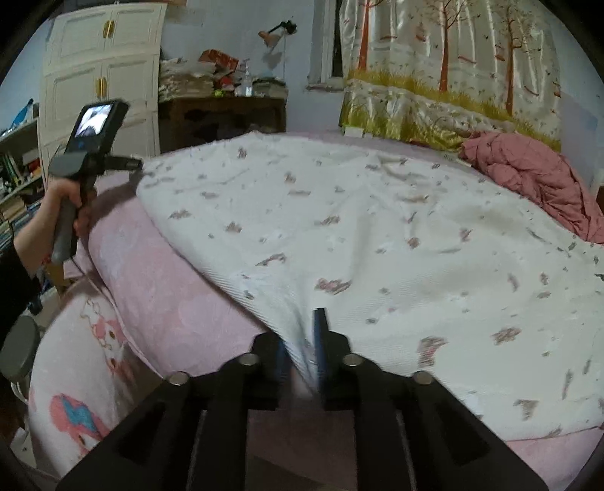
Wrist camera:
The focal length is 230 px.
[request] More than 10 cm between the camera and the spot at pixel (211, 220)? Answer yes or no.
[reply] yes
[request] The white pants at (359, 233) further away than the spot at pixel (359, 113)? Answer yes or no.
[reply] no
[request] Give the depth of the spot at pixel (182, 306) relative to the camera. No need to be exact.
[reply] 12 cm
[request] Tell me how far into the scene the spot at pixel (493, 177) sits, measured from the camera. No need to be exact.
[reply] 73 cm
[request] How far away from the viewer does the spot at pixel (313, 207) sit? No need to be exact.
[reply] 21 cm
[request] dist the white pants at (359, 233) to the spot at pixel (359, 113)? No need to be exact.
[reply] 128 cm
